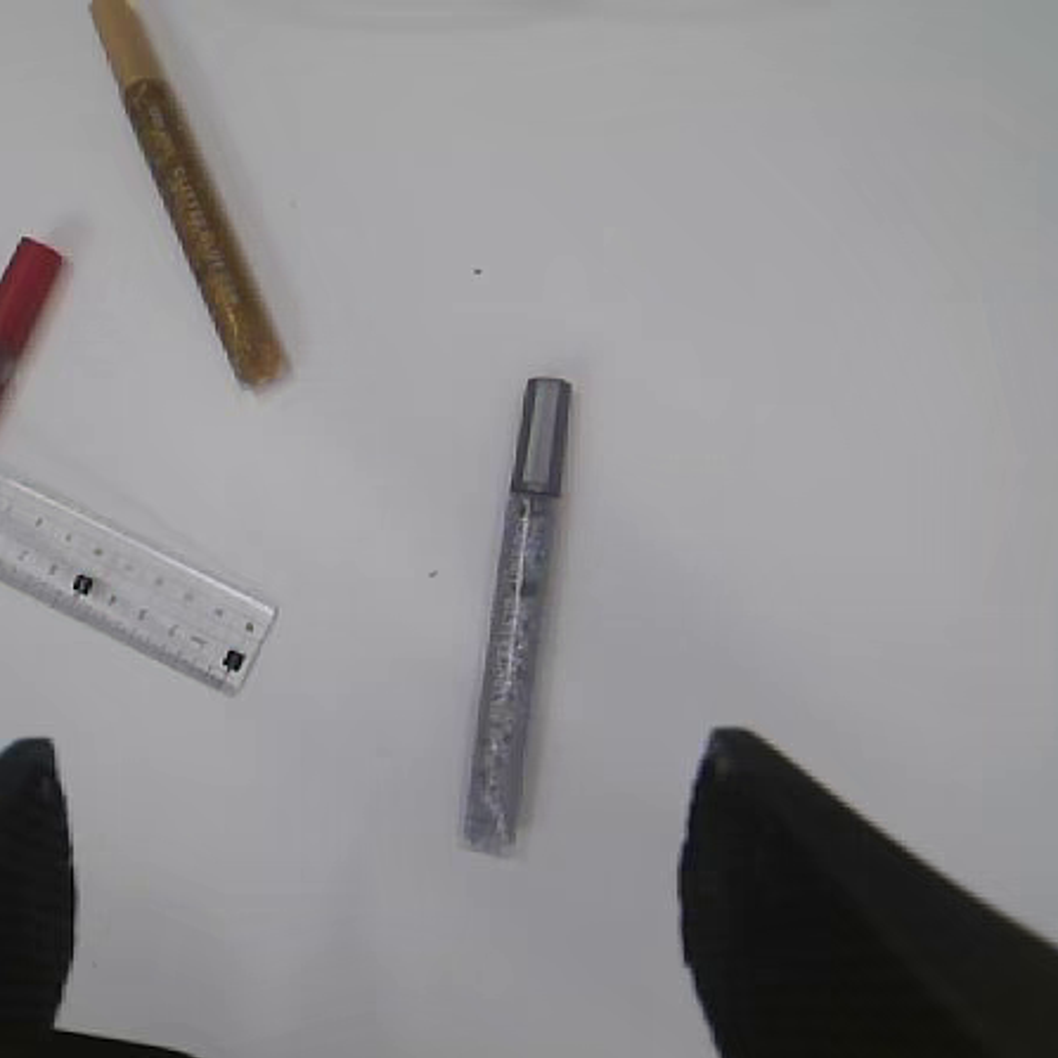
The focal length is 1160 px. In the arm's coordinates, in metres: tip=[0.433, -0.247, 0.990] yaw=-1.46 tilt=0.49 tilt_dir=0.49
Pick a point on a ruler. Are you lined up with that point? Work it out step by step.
Ruler: at (10, 531)
Spot straight below the gripper: (497, 637)
Offset right in the image ≈ -0.145 m
Offset up in the image ≈ 0.029 m
Image right, in the arm's axes = (cos(yaw), sin(yaw)) = (cos(-1.46), sin(-1.46)) = (0.111, -0.994)
Image up, in the arm's axes = (-sin(yaw), cos(yaw)) = (0.994, 0.111)
Move = offset right × image right + offset up × image up = -0.145 × (0.111, -0.994) + 0.029 × (0.994, 0.111) = (0.013, 0.147) m
Target = tip + move = (0.433, -0.247) + (0.013, 0.147) = (0.446, -0.100) m
Distance to move = √(0.013² + 0.147²) = 0.148 m
Lined up (within 0.02 m)? 0.148 ≥ 0.02, so no
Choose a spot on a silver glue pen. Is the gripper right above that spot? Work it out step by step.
Silver glue pen: at (495, 791)
Spot straight below the gripper: (497, 637)
Offset right in the image ≈ -0.001 m
Offset up in the image ≈ -0.041 m
Image right, in the arm's axes = (cos(yaw), sin(yaw)) = (cos(-1.46), sin(-1.46)) = (0.111, -0.994)
Image up, in the arm's axes = (-sin(yaw), cos(yaw)) = (0.994, 0.111)
Move = offset right × image right + offset up × image up = -0.001 × (0.111, -0.994) + (-0.041) × (0.994, 0.111) = (-0.041, -0.004) m
Target = tip + move = (0.433, -0.247) + (-0.041, -0.004) = (0.392, -0.251) m
Distance to move = √((-0.041)² + (-0.004)²) = 0.041 m
Lined up (within 0.02 m)? 0.041 ≥ 0.02, so no
